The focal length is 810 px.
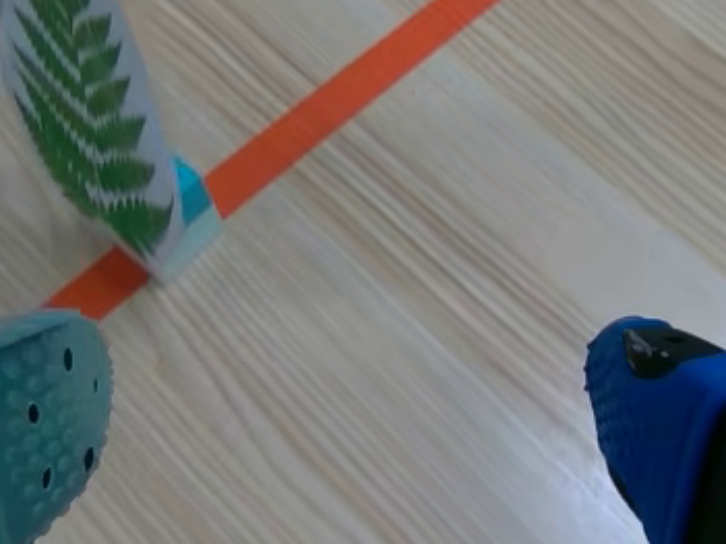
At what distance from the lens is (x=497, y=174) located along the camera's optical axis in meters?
0.314

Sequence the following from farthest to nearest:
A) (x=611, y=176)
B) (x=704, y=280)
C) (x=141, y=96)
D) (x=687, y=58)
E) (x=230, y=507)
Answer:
1. (x=687, y=58)
2. (x=611, y=176)
3. (x=704, y=280)
4. (x=230, y=507)
5. (x=141, y=96)

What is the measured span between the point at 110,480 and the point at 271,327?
0.075 m

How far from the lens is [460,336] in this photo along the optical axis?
0.288 m

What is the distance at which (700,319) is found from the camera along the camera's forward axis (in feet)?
0.934

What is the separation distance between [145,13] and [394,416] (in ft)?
0.673

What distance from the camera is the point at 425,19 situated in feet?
1.139

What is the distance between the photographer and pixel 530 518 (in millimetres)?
260

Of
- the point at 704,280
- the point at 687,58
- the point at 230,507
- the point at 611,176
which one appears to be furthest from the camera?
the point at 687,58

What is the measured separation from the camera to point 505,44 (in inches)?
13.39

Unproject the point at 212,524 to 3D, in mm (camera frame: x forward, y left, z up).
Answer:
(266, 49, -83)

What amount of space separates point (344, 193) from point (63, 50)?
11.9cm

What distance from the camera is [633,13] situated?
343mm

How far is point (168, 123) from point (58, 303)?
3.29 inches

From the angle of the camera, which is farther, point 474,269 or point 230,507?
point 474,269

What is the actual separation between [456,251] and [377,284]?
0.032 metres

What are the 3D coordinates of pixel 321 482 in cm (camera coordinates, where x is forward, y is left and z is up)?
(26.9, 1.4, -7.1)

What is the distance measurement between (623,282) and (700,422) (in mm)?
207

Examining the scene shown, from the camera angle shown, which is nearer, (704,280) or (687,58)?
(704,280)

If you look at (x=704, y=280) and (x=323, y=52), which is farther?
(x=323, y=52)

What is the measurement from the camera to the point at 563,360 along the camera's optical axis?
282 mm

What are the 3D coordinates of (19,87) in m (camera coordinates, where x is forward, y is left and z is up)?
(0.254, 0.102, 0.055)

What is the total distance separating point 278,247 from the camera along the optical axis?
0.307 meters
